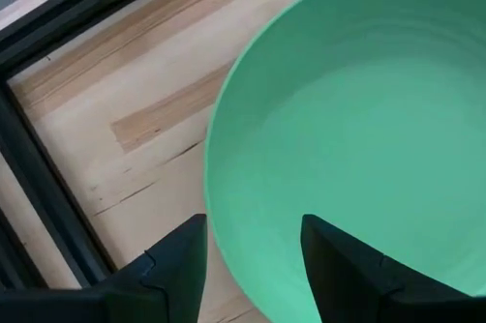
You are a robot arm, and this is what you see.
Find the left/right offset of the black frame rail at (26, 164) relative to the tips of the gripper. Answer: left: 16.3 centimetres
How far does the arm still need to advance before the fingertips are even with the black frame rail at (26, 164)? Answer: 12.4 centimetres
